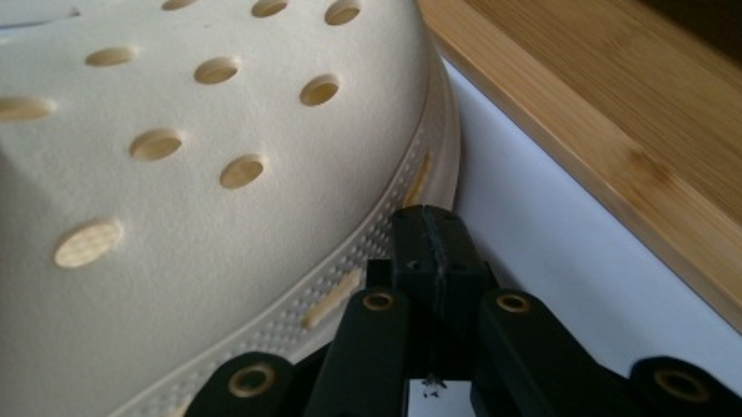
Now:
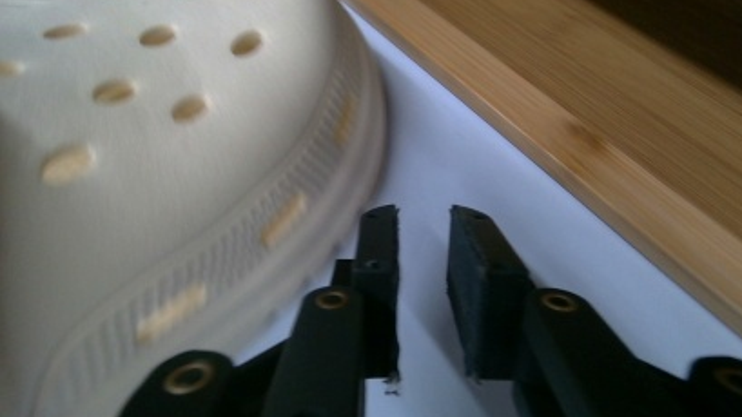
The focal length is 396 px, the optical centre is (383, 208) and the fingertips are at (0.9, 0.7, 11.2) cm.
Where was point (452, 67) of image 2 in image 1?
[502, 81]
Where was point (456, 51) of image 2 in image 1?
[506, 63]
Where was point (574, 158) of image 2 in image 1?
[635, 191]
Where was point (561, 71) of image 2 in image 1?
[622, 90]
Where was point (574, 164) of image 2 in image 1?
[635, 197]
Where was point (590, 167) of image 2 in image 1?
[653, 202]
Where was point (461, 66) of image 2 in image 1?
[512, 79]
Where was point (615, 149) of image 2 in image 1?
[682, 182]
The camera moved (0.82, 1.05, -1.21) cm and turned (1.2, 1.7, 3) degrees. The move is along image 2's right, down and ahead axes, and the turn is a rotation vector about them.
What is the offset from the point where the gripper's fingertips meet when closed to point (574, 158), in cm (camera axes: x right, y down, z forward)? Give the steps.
In image 1: (635, 191)
Lens distortion: small
Corrected for the turn = (635, 191) rotated by (-1.2, -1.7, -3) degrees = (618, 187)
Parallax in x = 618 − 574 = 44 px
Pixels from centre = 618 − 383 = 235 px
Depth = (focal length × move right − pixels from centre × move ahead) / parallax = (396 × 0.82 − 235 × (-1.21)) / 44 = (324.72 − (-284.35)) / 44 = 609.07 / 44 = 13.8 cm
Right of the camera = (x − centre x) × depth / focal length = (574 − 383) × 13.8 / 396 = 6.7 cm
Down from the camera = (y − centre y) × depth / focal length = (158 − 208) × 13.8 / 396 = -1.7 cm
Offset = (right, down, depth) − fingertips = (6.7, -1.7, 13.8) − (0.9, 0.7, 11.2) = (5.8, -2.4, 2.6) cm
Would closing now pinch that exact spot? no
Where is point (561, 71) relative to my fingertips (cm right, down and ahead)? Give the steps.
In image 1: (622, 90)
Lens distortion: small
Corrected for the turn = (622, 90) rotated by (-1.2, -1.7, -3) degrees = (599, 89)
Parallax in x = 599 − 561 = 38 px
Pixels from centre = 599 − 383 = 216 px
Depth = (focal length × move right − pixels from centre × move ahead) / parallax = (396 × 0.82 − 216 × (-1.21)) / 38 = (324.72 − (-261.36)) / 38 = 586.08 / 38 = 15.4 cm
Right of the camera = (x − centre x) × depth / focal length = (561 − 383) × 15.4 / 396 = 6.9 cm
Down from the camera = (y − centre y) × depth / focal length = (71 − 208) × 15.4 / 396 = -5.3 cm
Offset = (right, down, depth) − fingertips = (6.9, -5.3, 15.4) − (0.9, 0.7, 11.2) = (6.0, -6.0, 4.2) cm
Would closing now pinch that exact spot? no
